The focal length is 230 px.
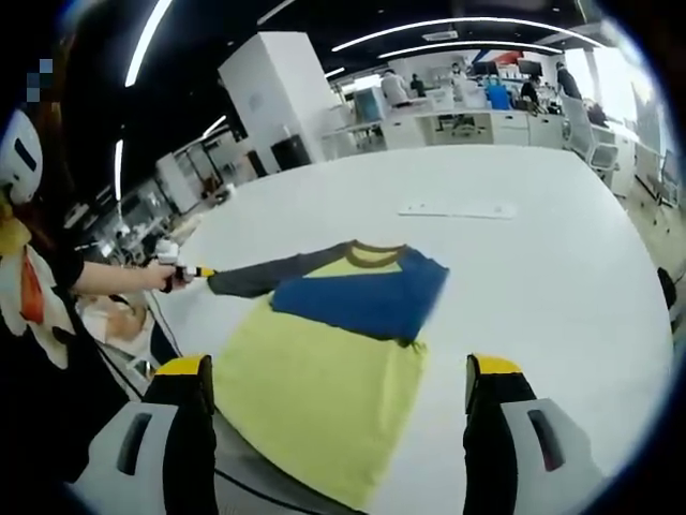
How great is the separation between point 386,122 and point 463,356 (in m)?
2.404

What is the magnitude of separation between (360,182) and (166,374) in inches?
32.44

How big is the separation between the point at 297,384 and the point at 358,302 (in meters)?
0.171

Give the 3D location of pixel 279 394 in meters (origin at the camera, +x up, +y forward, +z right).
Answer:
(-0.207, 0.294, -0.091)

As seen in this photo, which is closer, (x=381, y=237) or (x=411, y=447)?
(x=411, y=447)

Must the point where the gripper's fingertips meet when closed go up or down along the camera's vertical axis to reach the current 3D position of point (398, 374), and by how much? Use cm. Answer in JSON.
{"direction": "down", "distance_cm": 9.7}

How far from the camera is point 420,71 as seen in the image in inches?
170.12

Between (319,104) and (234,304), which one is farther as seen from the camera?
(319,104)

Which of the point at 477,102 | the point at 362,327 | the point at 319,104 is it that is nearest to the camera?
the point at 362,327

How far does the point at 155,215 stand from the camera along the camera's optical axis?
4.378 m

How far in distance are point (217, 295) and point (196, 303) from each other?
0.302ft

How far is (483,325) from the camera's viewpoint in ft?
0.871

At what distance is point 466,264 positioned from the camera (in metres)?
0.361

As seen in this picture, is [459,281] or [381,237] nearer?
[459,281]

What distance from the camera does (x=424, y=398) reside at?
22.6 centimetres

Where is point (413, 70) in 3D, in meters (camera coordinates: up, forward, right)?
(5.169, 4.391, 2.035)

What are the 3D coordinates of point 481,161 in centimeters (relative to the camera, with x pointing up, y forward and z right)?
(34.9, 64.7, 51.4)

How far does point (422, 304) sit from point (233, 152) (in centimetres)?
591.8

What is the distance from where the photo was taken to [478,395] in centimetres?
6.5

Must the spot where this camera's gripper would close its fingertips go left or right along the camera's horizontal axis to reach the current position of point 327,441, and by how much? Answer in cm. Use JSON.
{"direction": "left", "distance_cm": 2.6}

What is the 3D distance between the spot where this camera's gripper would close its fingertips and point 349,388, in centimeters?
18.9

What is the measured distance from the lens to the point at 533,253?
0.308m

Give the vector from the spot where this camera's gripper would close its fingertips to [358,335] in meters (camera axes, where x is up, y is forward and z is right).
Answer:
(-0.063, 0.207, 0.019)

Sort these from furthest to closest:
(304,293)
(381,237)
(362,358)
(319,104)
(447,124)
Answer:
(447,124) > (319,104) > (381,237) > (304,293) > (362,358)

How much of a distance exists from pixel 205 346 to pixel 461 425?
1.673 feet

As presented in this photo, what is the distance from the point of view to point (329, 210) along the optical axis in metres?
0.706

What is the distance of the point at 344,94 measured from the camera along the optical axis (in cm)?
449.7
